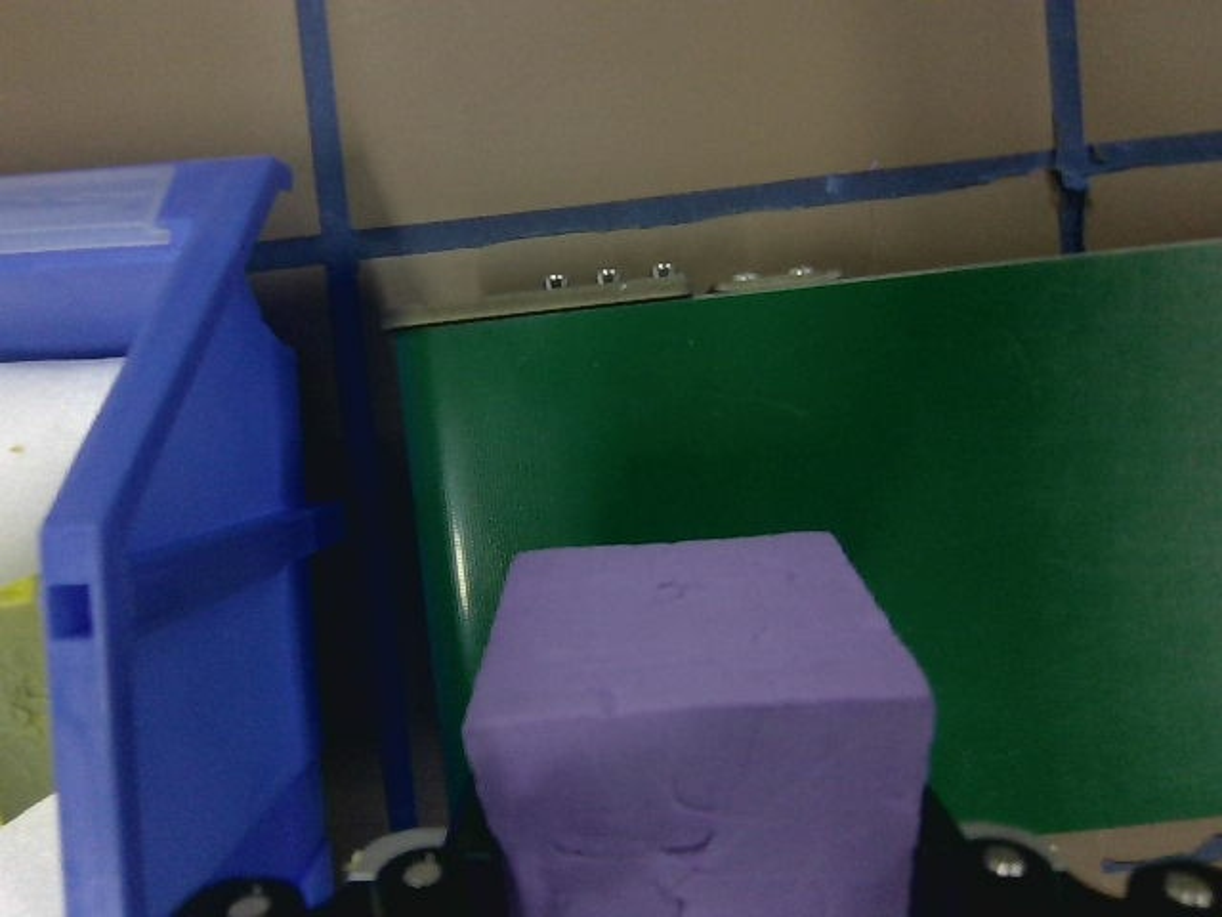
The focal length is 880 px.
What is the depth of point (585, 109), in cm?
26.9
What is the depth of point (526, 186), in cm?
27.0
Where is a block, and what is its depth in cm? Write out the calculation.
Location: (701, 736)
Edge pixels: (464, 725), (932, 725)
Size in pixels = 932 - 464 = 468 px
Actual size ≈ 6.2 cm
Depth = focal length * actual size / size in pixels = 880 * 6.2 / 468 = 11.7 cm
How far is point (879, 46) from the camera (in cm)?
26.9
